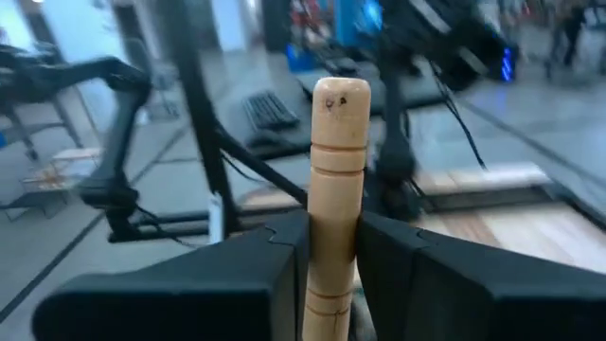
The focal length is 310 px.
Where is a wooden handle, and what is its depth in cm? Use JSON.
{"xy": [342, 94], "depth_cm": 8.8}
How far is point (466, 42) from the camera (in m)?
0.316
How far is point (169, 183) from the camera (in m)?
2.740
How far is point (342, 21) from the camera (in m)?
1.247
